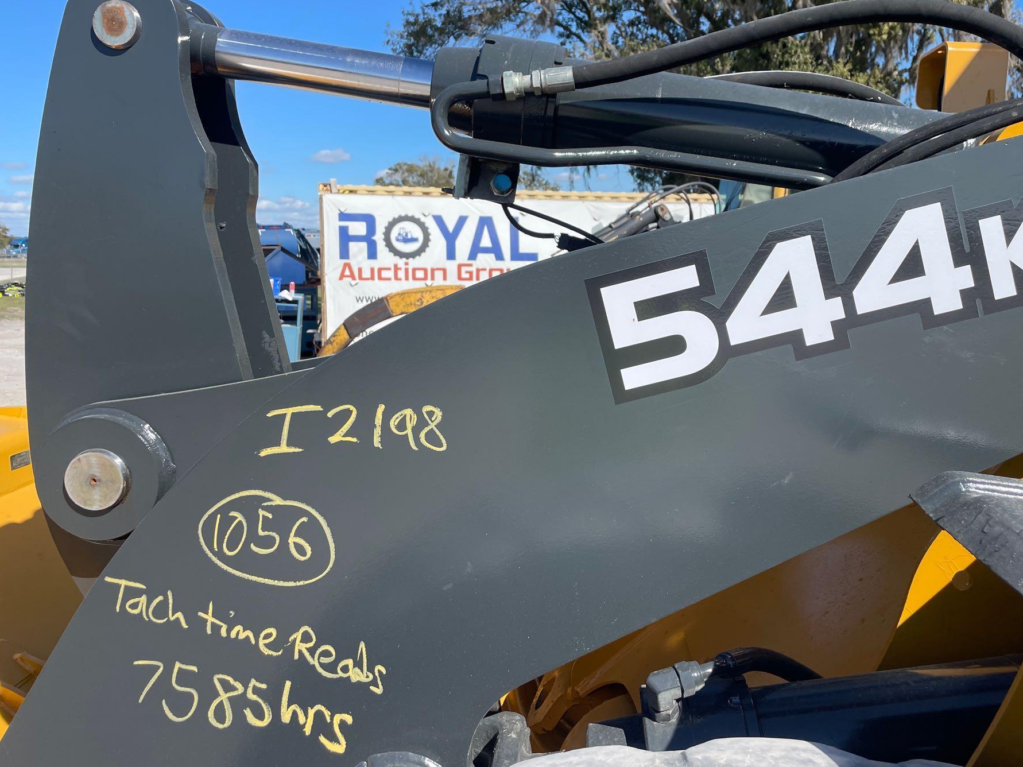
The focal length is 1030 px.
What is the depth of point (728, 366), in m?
1.416
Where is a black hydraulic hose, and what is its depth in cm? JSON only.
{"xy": [838, 18], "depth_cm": 160.3}
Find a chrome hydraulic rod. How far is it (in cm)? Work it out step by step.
Position in the image: (311, 66)
Opposite edges: (192, 46), (428, 85)
Size in pixels = √((428 − 192)² + (85 − 46)²) = 239 px
Real size ≈ 39.3 cm
Depth = focal length × real size / size in pixels = 1030 × 39.3 / 239 = 169.4 cm
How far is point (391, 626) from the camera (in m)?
1.468
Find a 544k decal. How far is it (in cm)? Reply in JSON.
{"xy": [821, 304], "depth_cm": 140.7}
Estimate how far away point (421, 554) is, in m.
1.462
